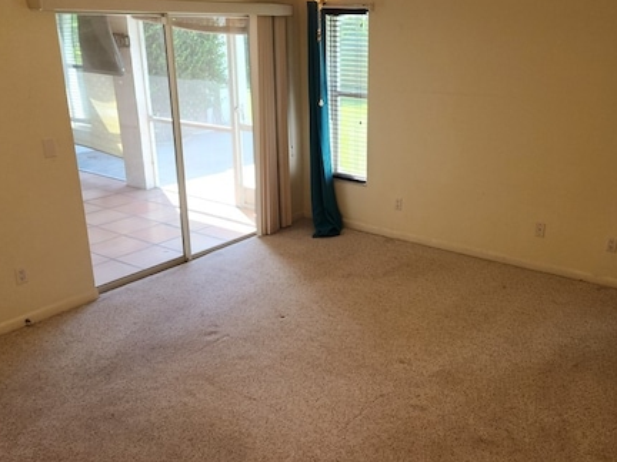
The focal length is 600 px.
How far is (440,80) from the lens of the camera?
15.8ft

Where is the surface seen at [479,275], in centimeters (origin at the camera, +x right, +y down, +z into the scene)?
(135, 36, 466)

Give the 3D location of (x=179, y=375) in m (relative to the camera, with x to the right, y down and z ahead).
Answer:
(-0.71, 0.81, 3.39)

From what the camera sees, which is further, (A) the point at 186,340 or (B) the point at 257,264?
(B) the point at 257,264

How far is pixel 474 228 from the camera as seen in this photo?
4.99m

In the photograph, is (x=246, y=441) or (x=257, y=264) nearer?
(x=246, y=441)

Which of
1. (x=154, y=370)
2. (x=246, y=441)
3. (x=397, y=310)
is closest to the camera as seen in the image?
(x=246, y=441)

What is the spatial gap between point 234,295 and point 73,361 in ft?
3.93

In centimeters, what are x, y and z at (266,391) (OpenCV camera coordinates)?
(-22, 86, 321)

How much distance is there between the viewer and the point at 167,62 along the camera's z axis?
15.3ft

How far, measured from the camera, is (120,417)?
304 cm

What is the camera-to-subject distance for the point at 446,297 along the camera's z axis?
4.29 m

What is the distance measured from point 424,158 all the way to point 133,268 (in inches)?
101

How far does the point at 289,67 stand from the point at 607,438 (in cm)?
402

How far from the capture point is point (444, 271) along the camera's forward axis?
4.75 metres

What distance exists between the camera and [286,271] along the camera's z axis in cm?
481

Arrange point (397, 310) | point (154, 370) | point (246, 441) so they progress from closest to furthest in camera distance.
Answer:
1. point (246, 441)
2. point (154, 370)
3. point (397, 310)

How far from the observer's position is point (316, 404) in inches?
121

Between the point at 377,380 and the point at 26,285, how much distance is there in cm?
232

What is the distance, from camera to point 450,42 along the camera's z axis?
468 cm

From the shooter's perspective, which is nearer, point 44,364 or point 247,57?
point 44,364

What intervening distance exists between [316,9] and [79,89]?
218 cm

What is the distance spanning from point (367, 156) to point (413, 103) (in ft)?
2.23
